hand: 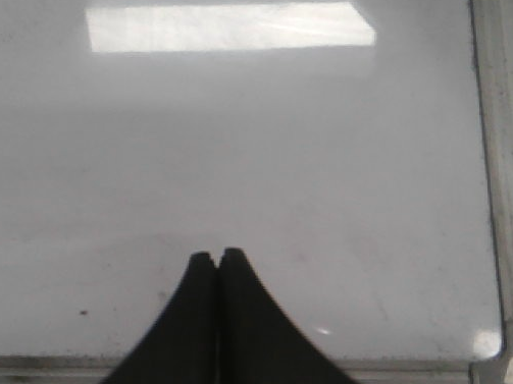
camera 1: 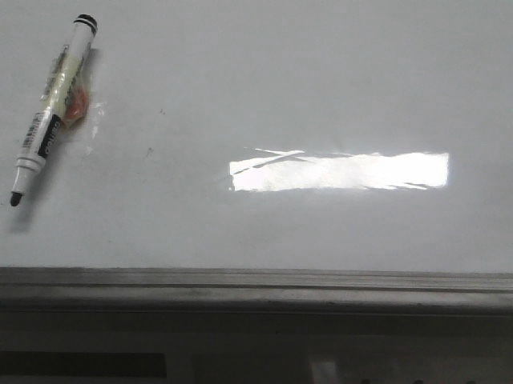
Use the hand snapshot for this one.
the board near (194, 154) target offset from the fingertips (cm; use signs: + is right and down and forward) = [-0.7, -1.6, 4.7]
